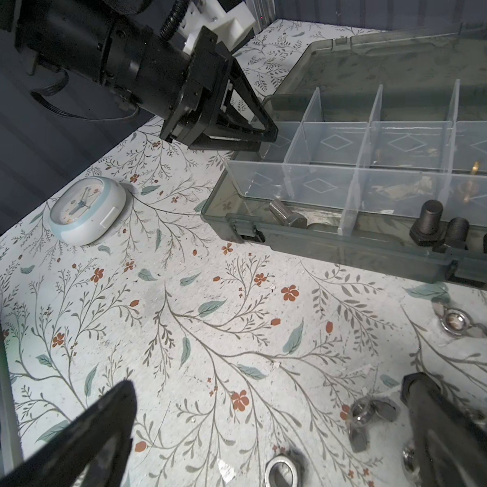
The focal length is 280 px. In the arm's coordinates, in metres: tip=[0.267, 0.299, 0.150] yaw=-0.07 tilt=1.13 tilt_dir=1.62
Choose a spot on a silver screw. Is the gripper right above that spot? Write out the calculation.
Silver screw: at (291, 218)
Going straight down, the gripper lands at: (323, 433)
Gap right in the picture ≈ -0.012 m
Gap up in the picture ≈ 0.173 m
Picture right, in the arm's axes = (cos(yaw), sin(yaw)) = (cos(-0.07), sin(-0.07)) = (0.998, -0.070)
Picture up, in the arm's axes = (-sin(yaw), cos(yaw)) = (0.070, 0.998)
Move = gap right * picture right + gap up * picture up = -0.012 * (0.998, -0.070) + 0.173 * (0.070, 0.998) = (0.000, 0.173) m
Goal = tip + move = (0.267, 0.299) + (0.000, 0.173) = (0.267, 0.472) m
Distance to move = sqrt(0.000^2 + 0.173^2) = 0.173 m
Lined up (within 0.02 m)? 0.173 >= 0.02, so no
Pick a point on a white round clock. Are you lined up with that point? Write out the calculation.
White round clock: at (87, 208)
Going straight down, the gripper lands at: (323, 433)
Gap right in the picture ≈ -0.287 m
Gap up in the picture ≈ 0.237 m
Picture right, in the arm's axes = (cos(yaw), sin(yaw)) = (cos(-0.07), sin(-0.07)) = (0.998, -0.070)
Picture up, in the arm's axes = (-sin(yaw), cos(yaw)) = (0.070, 0.998)
Move = gap right * picture right + gap up * picture up = -0.287 * (0.998, -0.070) + 0.237 * (0.070, 0.998) = (-0.270, 0.257) m
Goal = tip + move = (0.267, 0.299) + (-0.270, 0.257) = (-0.003, 0.556) m
Distance to move = sqrt((-0.270)^2 + 0.257^2) = 0.373 m
Lined up (within 0.02 m)? 0.373 >= 0.02, so no
